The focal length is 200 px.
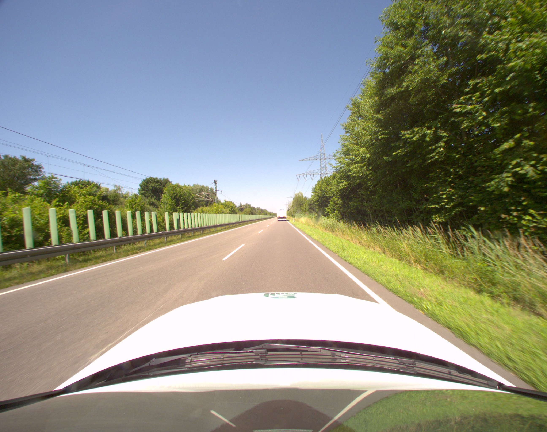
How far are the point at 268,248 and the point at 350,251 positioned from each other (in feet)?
12.1

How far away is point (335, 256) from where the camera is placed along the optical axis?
299 inches

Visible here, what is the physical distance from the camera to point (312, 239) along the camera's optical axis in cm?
1287

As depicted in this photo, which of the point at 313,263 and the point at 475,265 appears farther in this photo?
the point at 313,263

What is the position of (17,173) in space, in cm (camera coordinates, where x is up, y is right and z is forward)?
(612, -3854, 3034)

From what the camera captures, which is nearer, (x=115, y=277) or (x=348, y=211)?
(x=115, y=277)

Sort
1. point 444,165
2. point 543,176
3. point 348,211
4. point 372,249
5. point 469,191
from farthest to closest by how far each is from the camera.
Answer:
point 348,211
point 372,249
point 444,165
point 469,191
point 543,176

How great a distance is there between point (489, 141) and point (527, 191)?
196 centimetres

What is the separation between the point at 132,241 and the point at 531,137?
14.3 metres

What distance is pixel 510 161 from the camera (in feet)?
18.6

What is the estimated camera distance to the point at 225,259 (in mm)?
7233

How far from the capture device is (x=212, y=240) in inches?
517

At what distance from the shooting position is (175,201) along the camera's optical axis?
21.0 m

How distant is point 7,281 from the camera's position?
507 centimetres

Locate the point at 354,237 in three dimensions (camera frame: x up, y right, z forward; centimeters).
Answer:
(-132, 448, 1186)

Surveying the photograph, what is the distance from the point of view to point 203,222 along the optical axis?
19.4 meters

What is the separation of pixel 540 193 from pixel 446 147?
287cm

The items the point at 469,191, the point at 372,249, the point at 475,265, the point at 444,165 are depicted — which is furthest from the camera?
the point at 372,249

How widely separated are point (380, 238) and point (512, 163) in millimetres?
4415

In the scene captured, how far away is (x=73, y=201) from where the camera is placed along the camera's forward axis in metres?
10.8

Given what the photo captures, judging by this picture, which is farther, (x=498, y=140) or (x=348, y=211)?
(x=348, y=211)

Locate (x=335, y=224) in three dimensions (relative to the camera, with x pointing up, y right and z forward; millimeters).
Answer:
(-833, 5042, 17816)

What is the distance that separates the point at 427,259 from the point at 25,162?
52.2 metres
